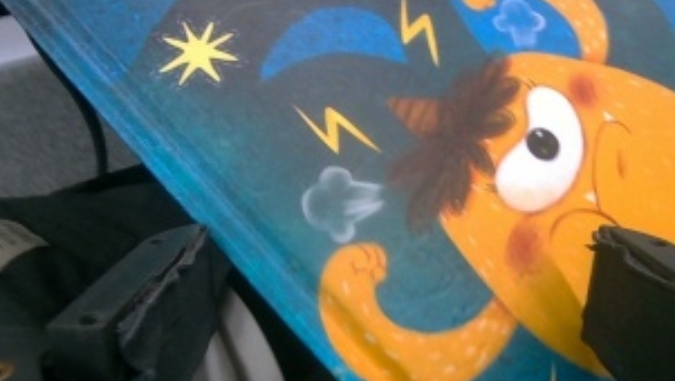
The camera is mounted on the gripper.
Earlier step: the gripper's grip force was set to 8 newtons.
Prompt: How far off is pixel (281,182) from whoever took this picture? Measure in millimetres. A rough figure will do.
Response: 105mm.

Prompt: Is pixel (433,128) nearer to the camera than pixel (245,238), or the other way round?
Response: Pixel (245,238) is in front.

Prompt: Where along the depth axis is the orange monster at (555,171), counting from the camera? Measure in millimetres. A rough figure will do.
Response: Its depth is about 120mm.

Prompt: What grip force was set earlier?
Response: The grip force was set to 8 newtons.

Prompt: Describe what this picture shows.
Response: A dark blue children's book or board with an orange cartoon monster, lightning bolts and a star on it lies in front of the gripper's two black fingers.

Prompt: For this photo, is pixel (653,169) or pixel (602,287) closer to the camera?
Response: Pixel (602,287) is nearer the lens.

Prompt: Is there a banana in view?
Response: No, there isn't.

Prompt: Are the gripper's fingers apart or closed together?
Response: They are apart.

